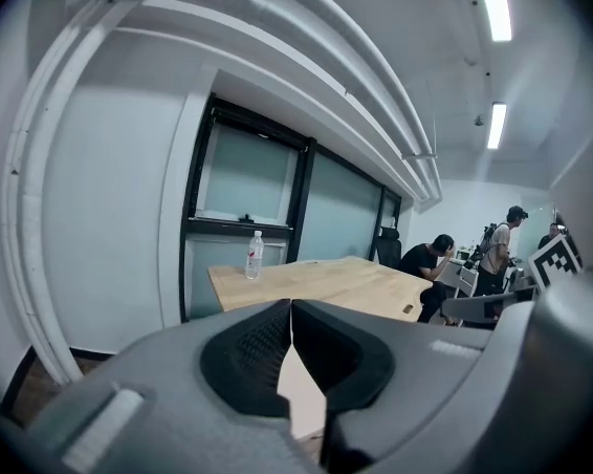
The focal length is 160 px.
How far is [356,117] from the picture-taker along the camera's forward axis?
1167mm

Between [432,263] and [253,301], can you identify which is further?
[432,263]

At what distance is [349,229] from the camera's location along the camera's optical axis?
82.71 inches

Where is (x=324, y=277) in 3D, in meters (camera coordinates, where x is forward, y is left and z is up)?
(0.928, -0.165, -0.241)

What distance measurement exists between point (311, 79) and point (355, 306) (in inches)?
55.30

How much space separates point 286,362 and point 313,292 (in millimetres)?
459

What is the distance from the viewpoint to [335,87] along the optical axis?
85.4 cm

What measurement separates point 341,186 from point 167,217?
175.3 cm

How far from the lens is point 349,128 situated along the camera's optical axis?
1245mm

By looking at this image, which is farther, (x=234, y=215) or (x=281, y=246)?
(x=281, y=246)

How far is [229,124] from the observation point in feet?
2.998

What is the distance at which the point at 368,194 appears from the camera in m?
2.257

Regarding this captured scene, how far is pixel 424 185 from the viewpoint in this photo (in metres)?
2.498

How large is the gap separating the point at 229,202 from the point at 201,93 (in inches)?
29.35

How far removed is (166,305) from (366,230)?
253.8cm

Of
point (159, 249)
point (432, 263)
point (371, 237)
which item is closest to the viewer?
point (159, 249)

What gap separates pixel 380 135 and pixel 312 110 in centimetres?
92.1

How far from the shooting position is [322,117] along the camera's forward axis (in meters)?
1.026

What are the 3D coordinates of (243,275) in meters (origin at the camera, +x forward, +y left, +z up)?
(0.754, 0.260, -0.192)

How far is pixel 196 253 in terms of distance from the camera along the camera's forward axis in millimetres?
1040

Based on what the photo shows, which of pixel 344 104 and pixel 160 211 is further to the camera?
pixel 344 104

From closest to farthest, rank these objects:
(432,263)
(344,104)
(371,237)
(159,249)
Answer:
(159,249) < (344,104) < (432,263) < (371,237)

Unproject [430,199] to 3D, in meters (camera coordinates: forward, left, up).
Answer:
(3.381, -3.504, 0.908)
